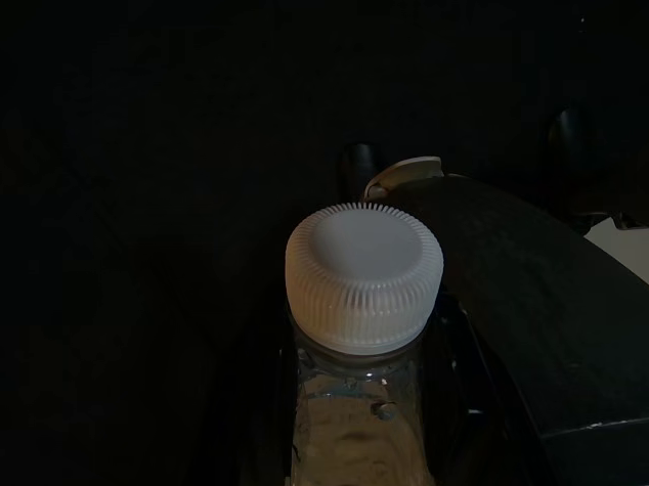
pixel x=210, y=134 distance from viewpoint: 569 mm.
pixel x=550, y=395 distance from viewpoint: 97 mm.
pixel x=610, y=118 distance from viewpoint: 597 mm.
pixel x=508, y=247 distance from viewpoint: 136 mm.
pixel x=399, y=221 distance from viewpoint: 83 mm.
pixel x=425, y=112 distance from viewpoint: 579 mm.
